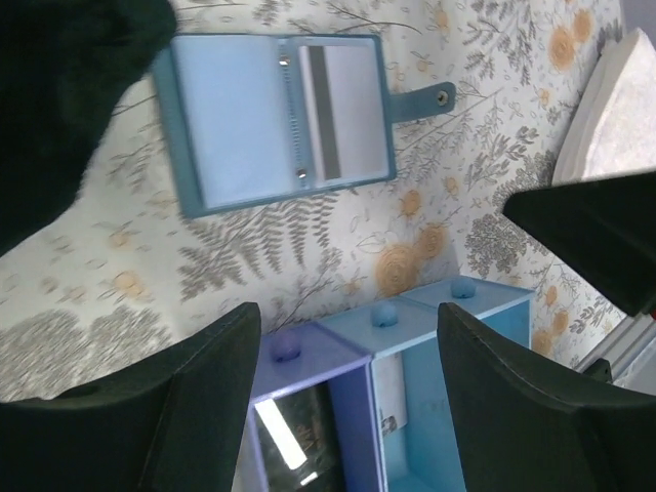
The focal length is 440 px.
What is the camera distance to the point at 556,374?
0.080 m

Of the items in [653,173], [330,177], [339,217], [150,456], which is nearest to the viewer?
[150,456]

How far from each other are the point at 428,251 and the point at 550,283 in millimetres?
180

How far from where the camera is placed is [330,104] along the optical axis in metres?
0.295

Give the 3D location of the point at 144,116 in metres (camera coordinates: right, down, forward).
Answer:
(-0.103, -0.073, 0.255)

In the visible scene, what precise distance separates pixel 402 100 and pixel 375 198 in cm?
7.6

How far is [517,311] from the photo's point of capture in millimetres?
334

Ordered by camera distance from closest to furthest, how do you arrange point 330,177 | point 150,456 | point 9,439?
point 9,439, point 150,456, point 330,177

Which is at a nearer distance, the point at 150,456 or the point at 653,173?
the point at 150,456

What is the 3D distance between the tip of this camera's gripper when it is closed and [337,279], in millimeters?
180

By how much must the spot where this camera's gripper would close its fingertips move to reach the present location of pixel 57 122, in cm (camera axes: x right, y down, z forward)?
(-10.7, -6.6, 1.9)

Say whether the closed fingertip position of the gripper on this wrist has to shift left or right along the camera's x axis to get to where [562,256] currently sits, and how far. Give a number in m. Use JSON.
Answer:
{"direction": "right", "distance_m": 0.104}

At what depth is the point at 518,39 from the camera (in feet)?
1.269

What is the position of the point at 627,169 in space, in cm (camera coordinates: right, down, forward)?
(29.8, -7.6, 41.7)

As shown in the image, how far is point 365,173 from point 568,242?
152mm

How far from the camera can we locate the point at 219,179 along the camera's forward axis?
269 mm

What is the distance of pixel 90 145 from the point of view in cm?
18.2

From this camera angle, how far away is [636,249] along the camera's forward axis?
183 millimetres

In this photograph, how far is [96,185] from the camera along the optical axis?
0.248 m

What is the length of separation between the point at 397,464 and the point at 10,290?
1.016ft

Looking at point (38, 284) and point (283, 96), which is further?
point (283, 96)

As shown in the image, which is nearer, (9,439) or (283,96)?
(9,439)

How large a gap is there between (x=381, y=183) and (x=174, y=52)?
16.5 centimetres

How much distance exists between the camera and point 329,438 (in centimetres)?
31.7

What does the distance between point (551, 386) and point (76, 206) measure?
0.249 meters

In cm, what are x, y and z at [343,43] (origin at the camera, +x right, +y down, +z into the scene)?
(1.1, -13.7, 29.9)

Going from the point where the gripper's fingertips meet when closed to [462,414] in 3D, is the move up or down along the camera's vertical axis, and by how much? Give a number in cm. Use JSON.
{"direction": "down", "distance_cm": 2.4}
